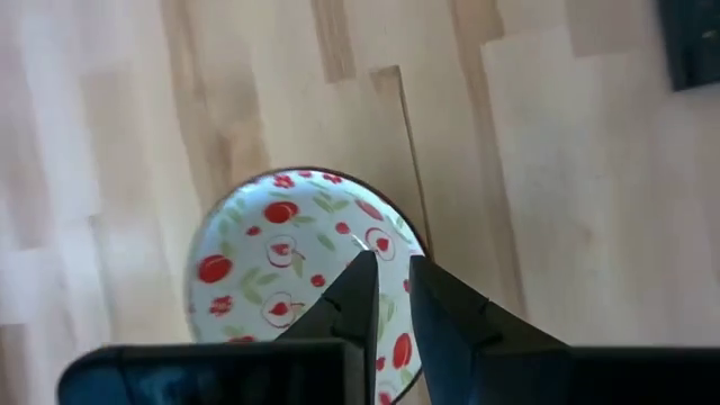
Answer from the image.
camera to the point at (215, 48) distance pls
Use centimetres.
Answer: about 23 centimetres
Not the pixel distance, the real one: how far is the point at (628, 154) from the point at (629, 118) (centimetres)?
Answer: about 2 centimetres
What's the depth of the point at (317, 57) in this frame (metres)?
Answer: about 0.21 metres
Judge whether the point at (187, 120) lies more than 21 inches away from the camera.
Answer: no
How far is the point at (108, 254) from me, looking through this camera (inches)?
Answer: about 10 inches
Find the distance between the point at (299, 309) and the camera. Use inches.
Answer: about 8 inches
